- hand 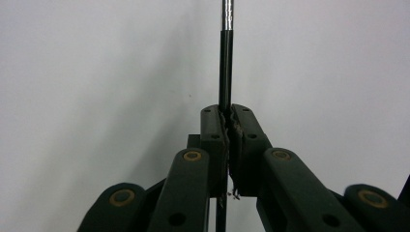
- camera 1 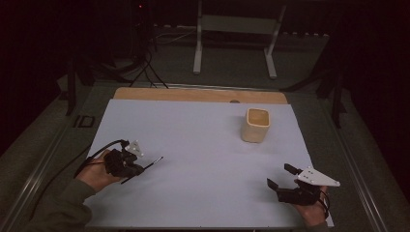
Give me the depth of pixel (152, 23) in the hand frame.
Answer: Around 16.5 centimeters.
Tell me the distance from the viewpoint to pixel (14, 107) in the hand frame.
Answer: Around 15.7 centimeters.
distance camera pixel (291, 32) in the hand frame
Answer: Around 16.6 centimeters.
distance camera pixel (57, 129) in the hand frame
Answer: Around 15.6 centimeters.
